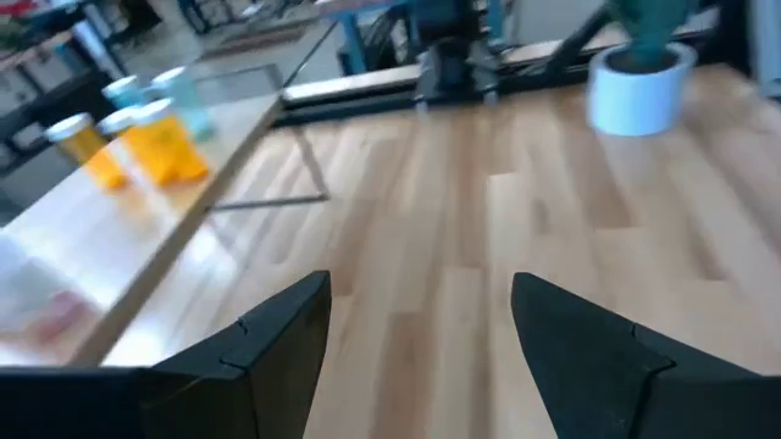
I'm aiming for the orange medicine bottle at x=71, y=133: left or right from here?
To reach the orange medicine bottle at x=71, y=133, the hand has to go left.
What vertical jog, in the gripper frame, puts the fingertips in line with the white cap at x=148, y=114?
According to the wrist camera, the white cap at x=148, y=114 sits relative to the claw's center line at 0.031 meters up.
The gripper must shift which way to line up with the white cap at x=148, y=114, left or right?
Aligning the TCP with the white cap at x=148, y=114 requires a shift to the left.
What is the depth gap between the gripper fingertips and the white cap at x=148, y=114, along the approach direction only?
Moving straight along its axis, the tool tip reaches the level of the white cap at x=148, y=114 after 0.211 meters.
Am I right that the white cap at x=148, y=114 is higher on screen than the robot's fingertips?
Yes.
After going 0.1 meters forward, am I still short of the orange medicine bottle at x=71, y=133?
yes
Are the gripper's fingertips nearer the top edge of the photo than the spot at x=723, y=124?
No.
